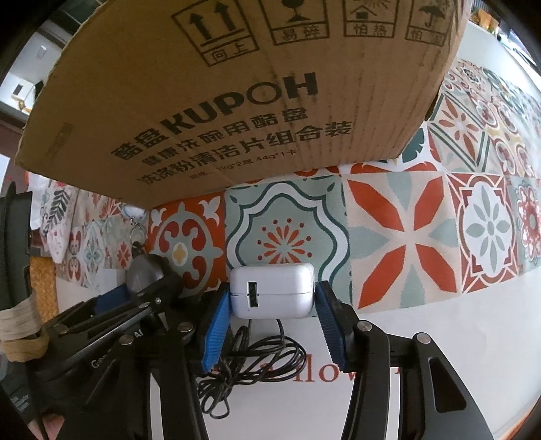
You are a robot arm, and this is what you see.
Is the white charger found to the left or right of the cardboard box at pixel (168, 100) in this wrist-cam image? right
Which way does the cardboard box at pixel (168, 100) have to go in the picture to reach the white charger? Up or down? down
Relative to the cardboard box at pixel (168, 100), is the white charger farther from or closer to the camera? farther
